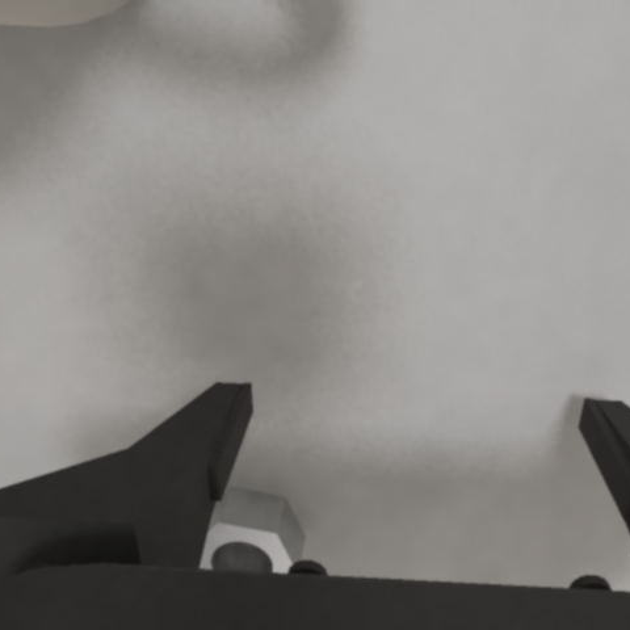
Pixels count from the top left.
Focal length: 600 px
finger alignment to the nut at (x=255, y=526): Left 3.9 centimetres and down 3.4 centimetres
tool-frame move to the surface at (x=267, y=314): Left 3.5 centimetres, up 1.9 centimetres and forward 0.8 centimetres
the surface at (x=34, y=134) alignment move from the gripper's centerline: Left 8.1 centimetres and up 5.9 centimetres
